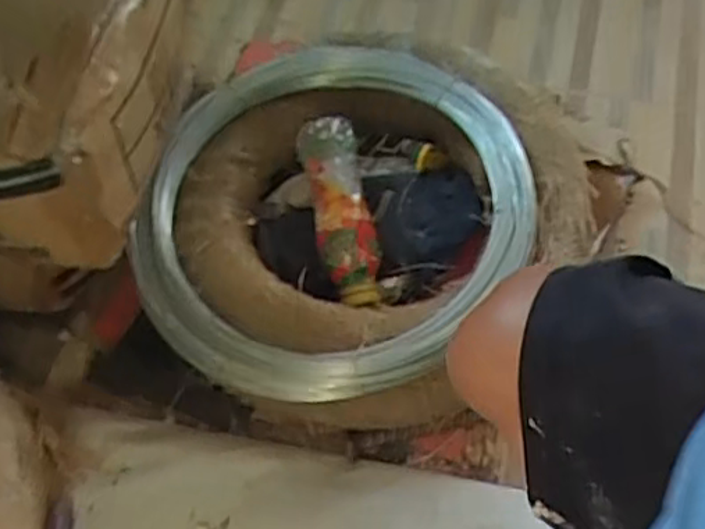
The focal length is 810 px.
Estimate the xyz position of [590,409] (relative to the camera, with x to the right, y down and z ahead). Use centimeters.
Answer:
(12.7, 7.8, 43.0)

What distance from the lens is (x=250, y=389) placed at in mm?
678

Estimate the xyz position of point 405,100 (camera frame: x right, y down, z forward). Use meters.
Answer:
(0.054, -0.166, 0.818)

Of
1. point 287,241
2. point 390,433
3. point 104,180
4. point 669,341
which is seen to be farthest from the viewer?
point 287,241

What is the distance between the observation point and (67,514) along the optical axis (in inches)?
26.73

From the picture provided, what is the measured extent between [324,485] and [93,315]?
314mm

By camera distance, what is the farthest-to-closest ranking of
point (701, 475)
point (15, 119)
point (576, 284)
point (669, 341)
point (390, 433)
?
1. point (390, 433)
2. point (15, 119)
3. point (576, 284)
4. point (669, 341)
5. point (701, 475)

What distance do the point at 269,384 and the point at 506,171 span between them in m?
0.300

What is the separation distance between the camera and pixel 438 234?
31.07 inches

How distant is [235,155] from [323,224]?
117mm

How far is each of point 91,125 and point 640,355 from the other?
41.1cm

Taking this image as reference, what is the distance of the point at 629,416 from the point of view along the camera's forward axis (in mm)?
424

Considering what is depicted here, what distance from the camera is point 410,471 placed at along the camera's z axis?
709 mm

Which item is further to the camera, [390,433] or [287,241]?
[287,241]

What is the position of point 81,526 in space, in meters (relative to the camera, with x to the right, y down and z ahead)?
(-0.227, 0.219, 0.679)

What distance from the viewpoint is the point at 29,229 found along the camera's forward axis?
0.629 meters

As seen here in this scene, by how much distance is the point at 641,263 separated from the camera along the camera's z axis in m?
0.505

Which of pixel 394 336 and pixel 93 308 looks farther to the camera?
pixel 93 308

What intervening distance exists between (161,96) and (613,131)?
20.14 inches

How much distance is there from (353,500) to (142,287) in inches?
10.12

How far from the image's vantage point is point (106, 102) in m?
0.595

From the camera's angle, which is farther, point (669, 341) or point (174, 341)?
point (174, 341)

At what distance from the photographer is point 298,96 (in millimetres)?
824
